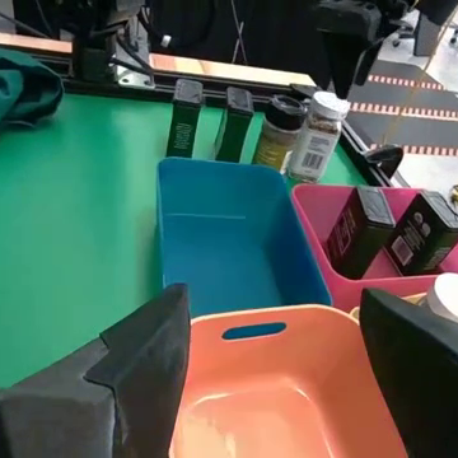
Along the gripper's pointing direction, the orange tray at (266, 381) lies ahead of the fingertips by 7 inches.
